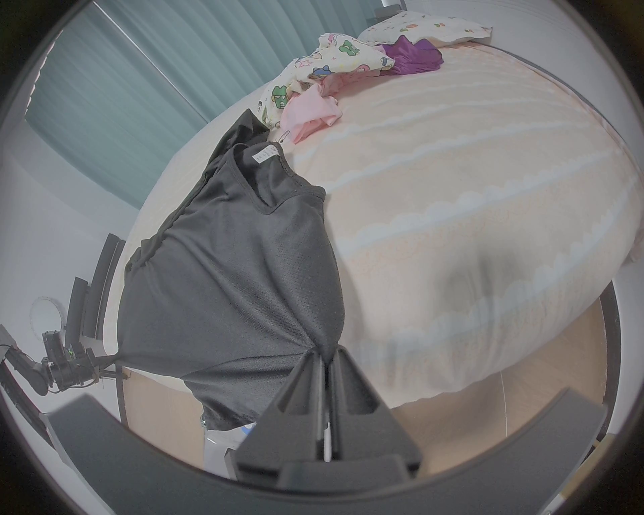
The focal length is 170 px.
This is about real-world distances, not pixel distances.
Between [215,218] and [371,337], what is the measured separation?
0.773ft

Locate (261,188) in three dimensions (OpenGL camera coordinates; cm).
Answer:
(-7.4, 8.5, -19.7)

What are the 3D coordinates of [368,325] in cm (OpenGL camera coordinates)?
(3.0, -4.4, -10.7)

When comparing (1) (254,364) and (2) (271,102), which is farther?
(2) (271,102)

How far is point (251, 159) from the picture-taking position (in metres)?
0.20

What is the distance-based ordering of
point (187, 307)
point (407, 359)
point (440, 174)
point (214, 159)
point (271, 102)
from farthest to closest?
point (214, 159), point (271, 102), point (187, 307), point (440, 174), point (407, 359)

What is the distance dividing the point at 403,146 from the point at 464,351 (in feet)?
0.63

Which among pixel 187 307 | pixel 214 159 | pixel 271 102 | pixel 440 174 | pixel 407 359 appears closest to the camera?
pixel 407 359

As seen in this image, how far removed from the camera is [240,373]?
11.3 cm

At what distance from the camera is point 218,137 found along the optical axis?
478 millimetres

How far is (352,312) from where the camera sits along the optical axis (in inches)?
4.50

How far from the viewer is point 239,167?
21.2cm

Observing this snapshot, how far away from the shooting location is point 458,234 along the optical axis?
0.10 m

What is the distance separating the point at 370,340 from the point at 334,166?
17.0cm

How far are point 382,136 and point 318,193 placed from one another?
0.361 feet

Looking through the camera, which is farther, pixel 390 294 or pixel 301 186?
pixel 301 186

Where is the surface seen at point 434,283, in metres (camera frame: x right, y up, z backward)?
(0.073, -0.017, -0.100)

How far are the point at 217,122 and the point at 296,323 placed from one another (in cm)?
111.1

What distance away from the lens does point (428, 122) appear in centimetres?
15.6

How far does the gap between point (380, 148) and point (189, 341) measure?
29.0 centimetres

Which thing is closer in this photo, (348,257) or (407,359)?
(407,359)

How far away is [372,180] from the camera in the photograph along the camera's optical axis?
0.15m

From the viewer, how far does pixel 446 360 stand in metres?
0.09
